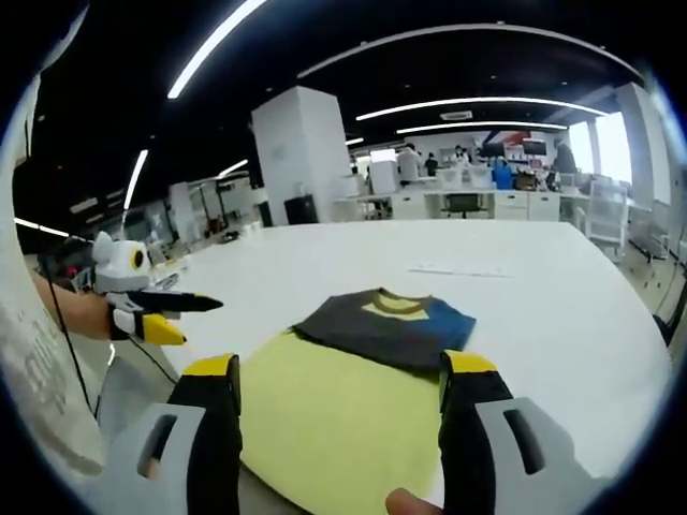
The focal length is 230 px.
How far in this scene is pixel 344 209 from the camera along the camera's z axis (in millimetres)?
3444

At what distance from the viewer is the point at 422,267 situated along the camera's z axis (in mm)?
620

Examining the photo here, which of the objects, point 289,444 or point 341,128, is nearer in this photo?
point 289,444

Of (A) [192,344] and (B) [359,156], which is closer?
(A) [192,344]

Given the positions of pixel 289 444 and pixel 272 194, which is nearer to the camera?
pixel 289 444

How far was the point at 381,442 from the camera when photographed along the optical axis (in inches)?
7.78

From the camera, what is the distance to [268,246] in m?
1.198

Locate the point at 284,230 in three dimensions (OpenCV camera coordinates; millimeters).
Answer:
(-378, -195, 1555)

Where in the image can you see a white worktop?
(557, 312)

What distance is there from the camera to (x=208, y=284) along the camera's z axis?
2.665 ft

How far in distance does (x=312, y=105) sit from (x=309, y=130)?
1.536 feet

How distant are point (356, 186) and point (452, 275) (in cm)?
240.1

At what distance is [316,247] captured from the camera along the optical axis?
1.010m

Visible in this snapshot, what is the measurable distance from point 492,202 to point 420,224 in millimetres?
1741

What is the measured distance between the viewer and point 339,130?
10.924ft

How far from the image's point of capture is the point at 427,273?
585mm

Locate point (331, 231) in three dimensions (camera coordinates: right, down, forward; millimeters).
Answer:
(-43, -146, 1235)

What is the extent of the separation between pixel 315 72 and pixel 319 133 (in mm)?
981
